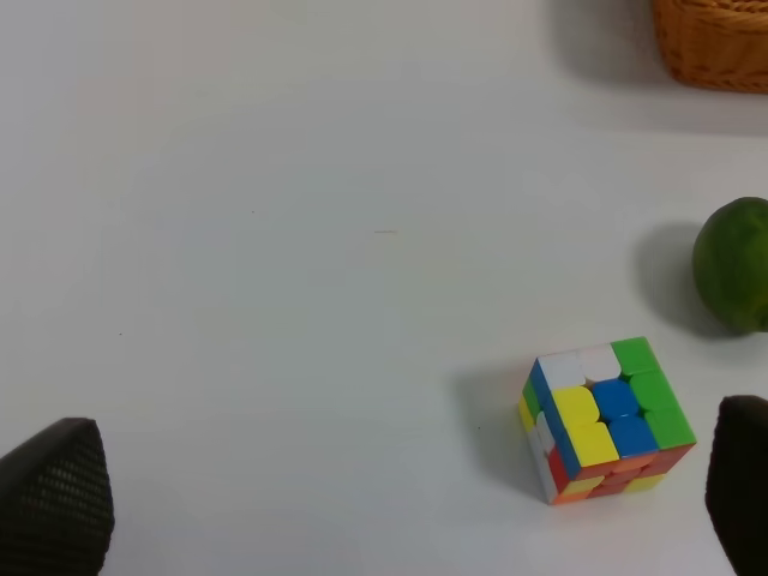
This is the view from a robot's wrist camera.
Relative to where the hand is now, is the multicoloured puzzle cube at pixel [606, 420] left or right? right
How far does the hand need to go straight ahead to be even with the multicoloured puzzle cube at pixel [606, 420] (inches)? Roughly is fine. 5 inches
